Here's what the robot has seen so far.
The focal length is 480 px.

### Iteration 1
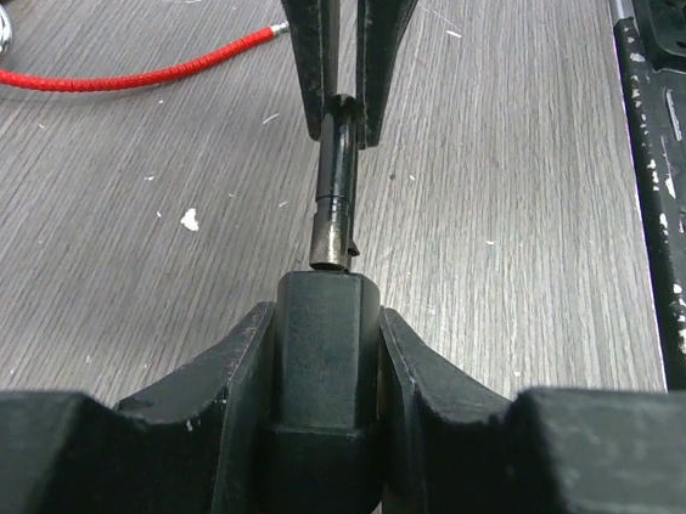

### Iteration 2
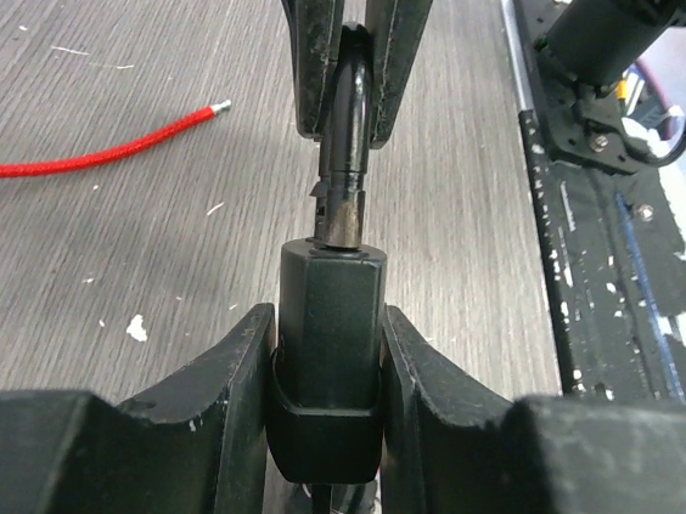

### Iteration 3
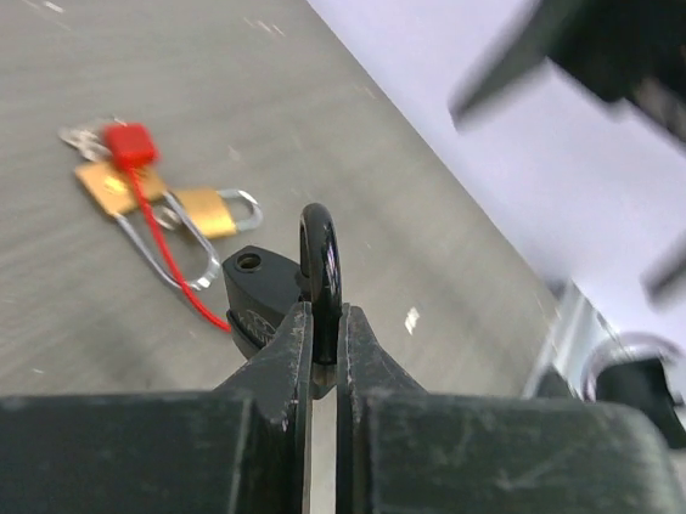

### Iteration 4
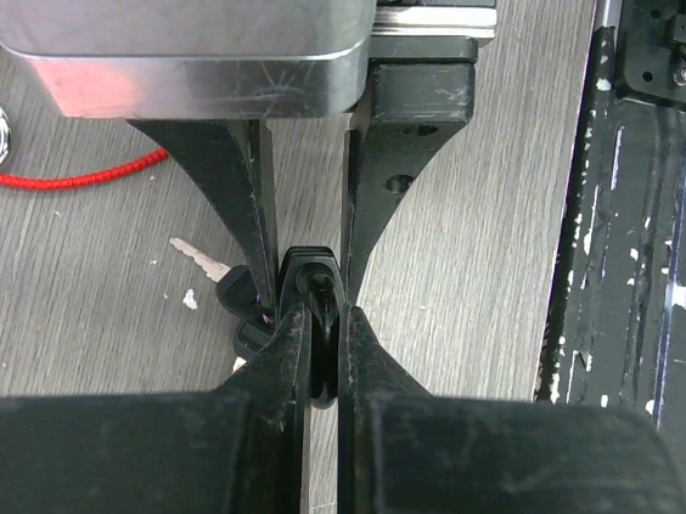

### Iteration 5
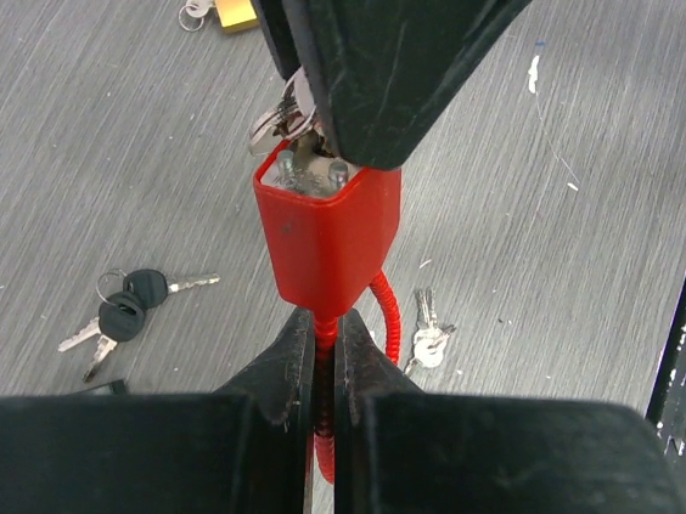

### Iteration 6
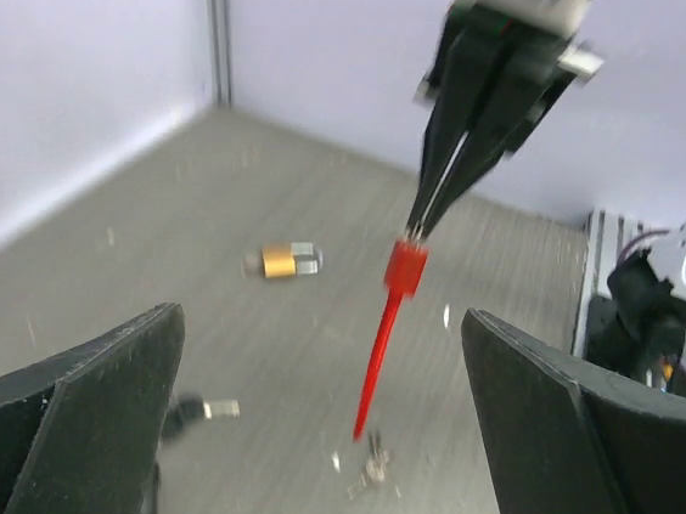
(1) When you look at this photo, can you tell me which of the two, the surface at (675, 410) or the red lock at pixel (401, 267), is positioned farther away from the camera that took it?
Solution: the red lock at pixel (401, 267)
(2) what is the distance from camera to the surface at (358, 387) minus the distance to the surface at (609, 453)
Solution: 44.2 cm
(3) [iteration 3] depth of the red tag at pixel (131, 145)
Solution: 36.8 cm
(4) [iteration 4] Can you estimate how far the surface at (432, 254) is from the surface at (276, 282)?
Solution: 11.0 cm
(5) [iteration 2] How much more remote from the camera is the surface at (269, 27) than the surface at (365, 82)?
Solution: 19.1 cm
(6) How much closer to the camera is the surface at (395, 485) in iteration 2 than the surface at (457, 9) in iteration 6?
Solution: 15.1 cm
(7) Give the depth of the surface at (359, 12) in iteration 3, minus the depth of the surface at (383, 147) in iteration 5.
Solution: 66.1 cm
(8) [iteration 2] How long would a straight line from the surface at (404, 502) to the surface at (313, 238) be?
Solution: 5.6 cm
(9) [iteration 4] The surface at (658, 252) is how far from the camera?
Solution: 27.7 cm
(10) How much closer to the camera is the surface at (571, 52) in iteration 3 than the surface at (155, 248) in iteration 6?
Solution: 41.0 cm
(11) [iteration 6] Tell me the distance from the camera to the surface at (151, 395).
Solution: 12.0 cm
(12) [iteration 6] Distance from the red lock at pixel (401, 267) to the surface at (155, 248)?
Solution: 44.0 cm
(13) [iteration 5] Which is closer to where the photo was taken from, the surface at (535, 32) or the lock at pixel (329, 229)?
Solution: the lock at pixel (329, 229)
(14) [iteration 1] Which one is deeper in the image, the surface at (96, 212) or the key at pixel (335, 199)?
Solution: the surface at (96, 212)
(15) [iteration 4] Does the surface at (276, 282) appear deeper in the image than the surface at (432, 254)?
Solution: no
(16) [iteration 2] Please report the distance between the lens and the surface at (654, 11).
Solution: 29.9 cm
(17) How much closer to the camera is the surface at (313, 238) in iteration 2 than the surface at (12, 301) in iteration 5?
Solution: 20.8 cm
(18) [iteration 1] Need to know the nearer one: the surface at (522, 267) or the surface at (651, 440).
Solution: the surface at (651, 440)
